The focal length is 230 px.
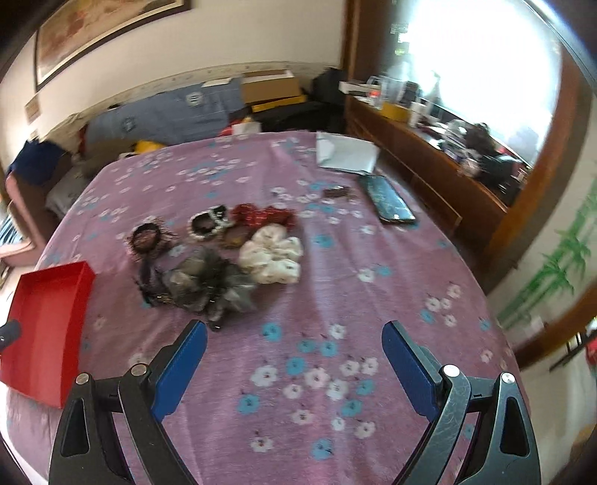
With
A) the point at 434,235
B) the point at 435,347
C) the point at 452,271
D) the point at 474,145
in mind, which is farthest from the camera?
the point at 474,145

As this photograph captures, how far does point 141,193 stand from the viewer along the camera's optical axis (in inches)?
16.67

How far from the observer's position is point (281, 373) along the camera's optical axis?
0.217 metres

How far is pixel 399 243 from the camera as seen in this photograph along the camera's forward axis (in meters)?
0.350

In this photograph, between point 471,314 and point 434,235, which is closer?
point 471,314

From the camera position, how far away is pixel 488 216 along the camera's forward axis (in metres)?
0.371

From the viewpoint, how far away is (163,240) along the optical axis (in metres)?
0.297

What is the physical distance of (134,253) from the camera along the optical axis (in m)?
0.281

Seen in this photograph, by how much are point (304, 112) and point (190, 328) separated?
133.2cm

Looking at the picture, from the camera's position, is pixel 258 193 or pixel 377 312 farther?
pixel 258 193

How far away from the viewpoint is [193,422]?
17.1cm

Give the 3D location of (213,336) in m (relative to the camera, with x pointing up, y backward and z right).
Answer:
(-0.090, -0.239, -0.092)

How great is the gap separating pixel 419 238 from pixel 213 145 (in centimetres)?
58.0

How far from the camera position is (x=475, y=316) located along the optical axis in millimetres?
258

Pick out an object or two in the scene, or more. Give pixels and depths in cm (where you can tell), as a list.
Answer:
- white paper (345, 153): 53.7 cm
- phone (390, 203): 41.1 cm
- white scrunchie (272, 254): 28.7 cm
- wooden sideboard (429, 149): 49.8 cm
- pearl ring (209, 222)

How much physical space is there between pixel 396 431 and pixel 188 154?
28.64 inches

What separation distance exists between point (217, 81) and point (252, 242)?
161.6cm

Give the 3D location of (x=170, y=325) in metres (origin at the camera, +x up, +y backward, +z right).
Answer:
(-0.083, -0.241, -0.151)
